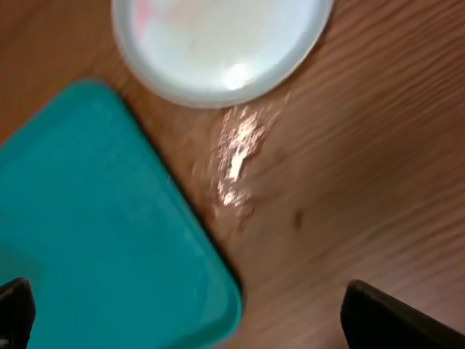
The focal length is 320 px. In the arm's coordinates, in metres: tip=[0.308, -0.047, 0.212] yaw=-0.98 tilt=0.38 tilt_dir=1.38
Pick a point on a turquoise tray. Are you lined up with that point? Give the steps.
Turquoise tray: pixel (68, 215)
Going straight down, the gripper lands at: (251, 178)
Gap right in the image ≈ -0.204 m
Gap up in the image ≈ -0.053 m
Image right, in the arm's axes = (cos(yaw), sin(yaw)) = (cos(-0.98), sin(-0.98)) = (0.557, -0.830)
Image up, in the arm's axes = (-sin(yaw), cos(yaw)) = (0.830, 0.557)
Move = gap right × image right + gap up × image up = -0.204 × (0.557, -0.830) + (-0.053) × (0.830, 0.557) = (-0.158, 0.140) m
Target = tip + move = (0.308, -0.047) + (-0.158, 0.140) = (0.150, 0.093) m
Distance to move = √((-0.158)² + 0.140²) = 0.211 m
Lined up (within 0.02 m)? 0.211 ≥ 0.02, so no
